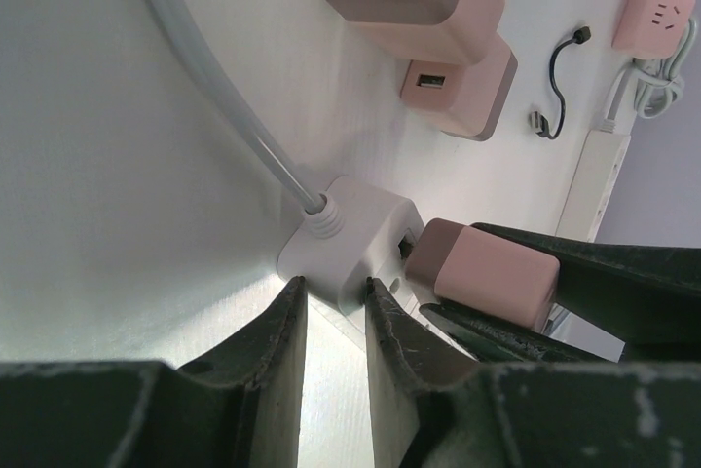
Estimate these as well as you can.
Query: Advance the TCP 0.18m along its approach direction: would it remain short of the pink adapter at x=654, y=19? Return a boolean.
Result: True
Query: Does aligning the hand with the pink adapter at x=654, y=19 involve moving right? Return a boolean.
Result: True
